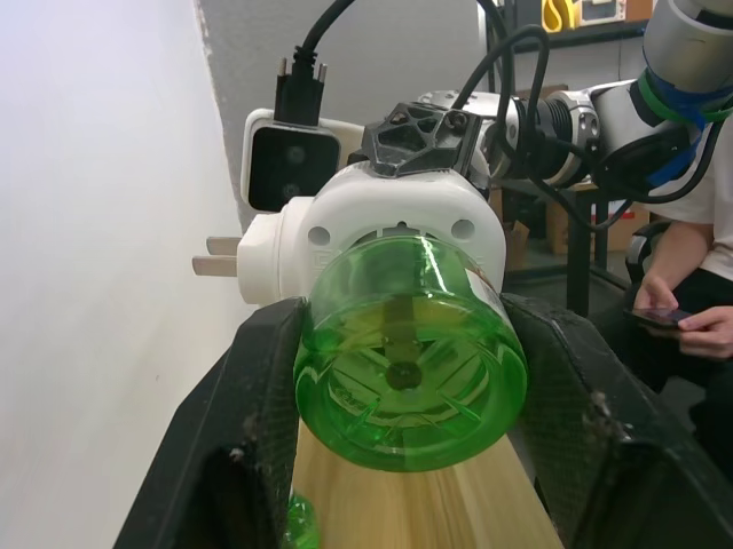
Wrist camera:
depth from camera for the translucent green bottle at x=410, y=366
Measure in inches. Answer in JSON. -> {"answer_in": 3.2}
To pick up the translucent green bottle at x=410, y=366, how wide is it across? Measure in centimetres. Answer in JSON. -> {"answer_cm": 3.9}
